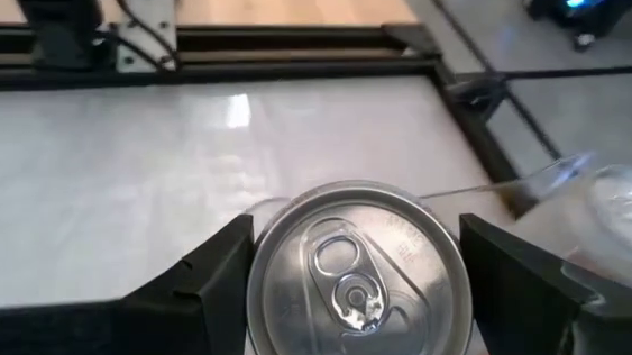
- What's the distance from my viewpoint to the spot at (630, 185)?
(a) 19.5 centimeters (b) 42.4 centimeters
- a
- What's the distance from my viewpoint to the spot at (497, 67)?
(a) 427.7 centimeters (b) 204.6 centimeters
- b
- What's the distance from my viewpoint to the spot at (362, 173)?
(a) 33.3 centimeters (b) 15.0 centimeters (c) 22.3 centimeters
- a
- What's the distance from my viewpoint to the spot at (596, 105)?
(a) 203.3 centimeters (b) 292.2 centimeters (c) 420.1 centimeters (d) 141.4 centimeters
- a
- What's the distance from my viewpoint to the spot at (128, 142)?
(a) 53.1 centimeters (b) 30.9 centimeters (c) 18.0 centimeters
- b
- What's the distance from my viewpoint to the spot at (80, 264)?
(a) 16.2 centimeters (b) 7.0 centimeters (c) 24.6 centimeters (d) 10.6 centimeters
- c
